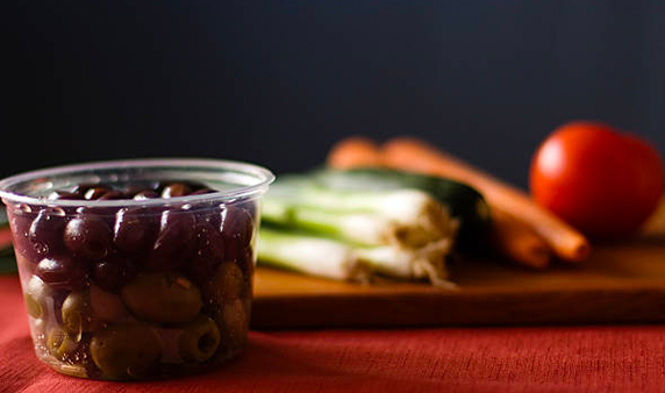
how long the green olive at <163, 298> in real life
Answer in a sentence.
The estimate for the length of the green olive at <163, 298> is 32 millimeters.

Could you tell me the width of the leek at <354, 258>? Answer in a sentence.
The real width of the leek at <354, 258> is roughly 17 millimeters.

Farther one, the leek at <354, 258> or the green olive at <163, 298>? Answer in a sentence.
Depth comparison of the leek at <354, 258> and the green olive at <163, 298>: the farther is the leek.

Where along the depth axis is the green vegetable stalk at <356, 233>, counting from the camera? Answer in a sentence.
From the viewpoint of this photo, the green vegetable stalk at <356, 233> is 638 millimeters away.

